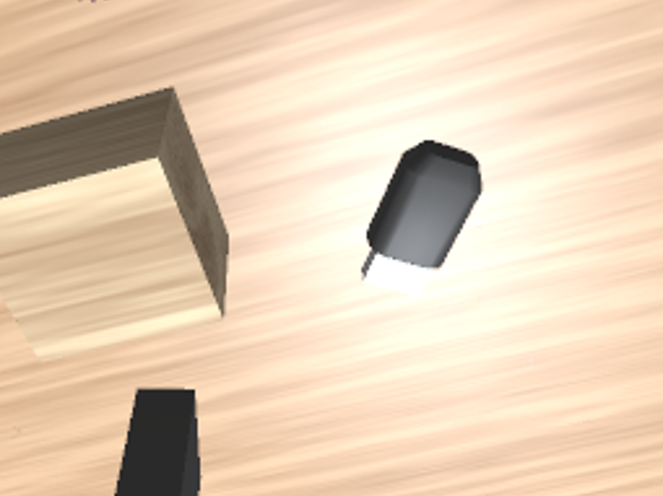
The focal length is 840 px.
The plug at (x=419, y=216) is how far from the surface at (x=339, y=463) in mm? Leave out the unit.
122
Next: the block at (x=100, y=227) or the surface at (x=339, y=463), which is closer to the camera?
block at (x=100, y=227)
Where along the depth axis is the surface at (x=89, y=344), counting from the camera in mm? Leave out the unit.
226
How much more distant than the plug at (x=419, y=216) is the surface at (x=1, y=466) in mm? Leave out the unit.
66
